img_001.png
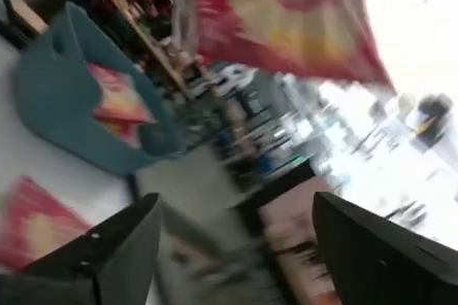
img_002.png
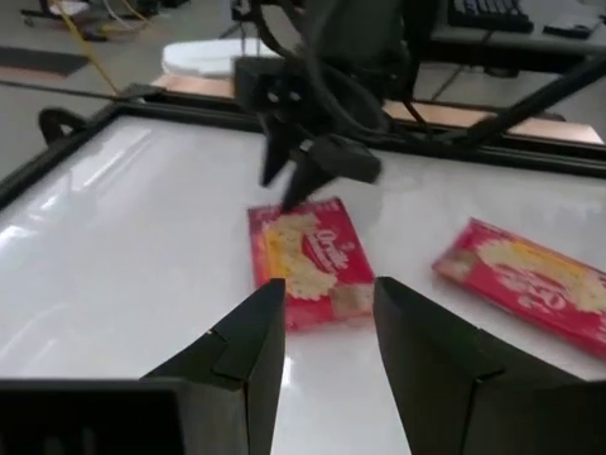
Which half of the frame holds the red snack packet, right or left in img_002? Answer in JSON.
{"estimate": "right"}
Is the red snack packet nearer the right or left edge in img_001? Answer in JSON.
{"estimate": "left"}
